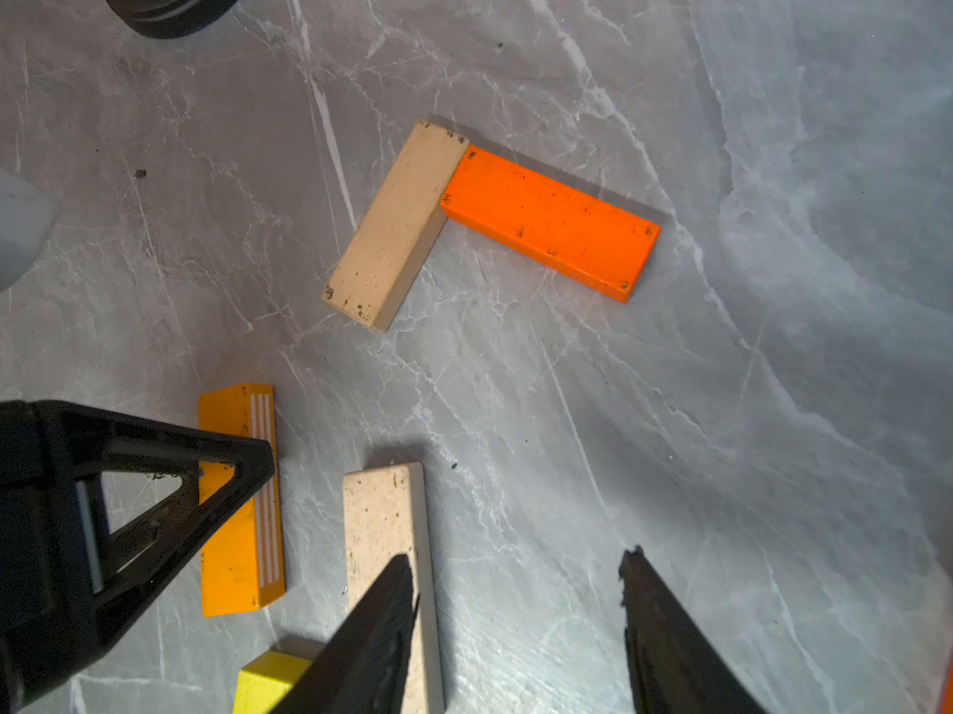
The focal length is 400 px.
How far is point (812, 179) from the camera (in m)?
0.159
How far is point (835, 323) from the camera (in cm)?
14.9
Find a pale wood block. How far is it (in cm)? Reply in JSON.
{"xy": [402, 224], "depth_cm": 17.4}
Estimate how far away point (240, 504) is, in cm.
15.7
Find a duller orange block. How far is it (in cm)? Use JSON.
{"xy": [243, 561], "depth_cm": 16.5}
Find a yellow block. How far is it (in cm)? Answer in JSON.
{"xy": [267, 678], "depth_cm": 15.5}
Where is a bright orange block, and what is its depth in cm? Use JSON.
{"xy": [545, 219], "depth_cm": 16.3}
